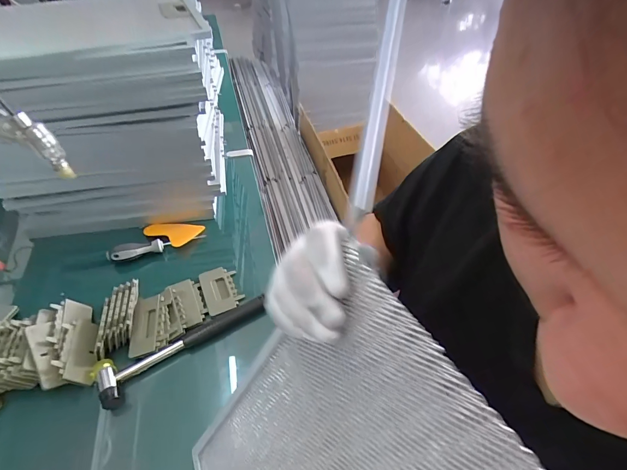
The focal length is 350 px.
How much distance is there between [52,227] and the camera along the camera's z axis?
2.067ft

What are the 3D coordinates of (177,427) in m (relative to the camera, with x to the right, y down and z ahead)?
(-0.347, 0.491, 0.901)

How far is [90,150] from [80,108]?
7.3 cm

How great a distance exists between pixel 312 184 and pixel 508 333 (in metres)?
0.797

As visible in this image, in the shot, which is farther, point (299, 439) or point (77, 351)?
point (77, 351)

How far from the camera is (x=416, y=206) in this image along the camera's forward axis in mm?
348

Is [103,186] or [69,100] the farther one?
[103,186]

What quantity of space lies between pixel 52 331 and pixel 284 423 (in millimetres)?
360

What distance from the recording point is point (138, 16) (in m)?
0.567

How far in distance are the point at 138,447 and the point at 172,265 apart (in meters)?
0.464

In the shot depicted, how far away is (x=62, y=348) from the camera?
1.471ft

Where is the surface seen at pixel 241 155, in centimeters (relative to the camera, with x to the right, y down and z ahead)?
(-16.6, -18.4, 81.3)

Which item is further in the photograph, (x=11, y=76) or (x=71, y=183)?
(x=71, y=183)

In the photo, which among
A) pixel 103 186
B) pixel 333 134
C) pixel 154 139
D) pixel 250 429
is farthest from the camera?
pixel 333 134

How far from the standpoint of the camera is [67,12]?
61.0 cm

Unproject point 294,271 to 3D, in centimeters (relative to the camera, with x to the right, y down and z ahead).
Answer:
(-1.3, 2.5, 23.7)

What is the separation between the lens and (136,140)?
20.61 inches

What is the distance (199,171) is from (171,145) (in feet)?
0.215

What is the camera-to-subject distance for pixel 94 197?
0.599m

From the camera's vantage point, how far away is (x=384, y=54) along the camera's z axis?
26.9 cm

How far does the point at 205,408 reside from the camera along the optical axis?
933 mm

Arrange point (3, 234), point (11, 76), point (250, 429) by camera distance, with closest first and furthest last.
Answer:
point (250, 429), point (11, 76), point (3, 234)

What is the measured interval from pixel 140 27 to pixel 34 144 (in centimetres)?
47.2
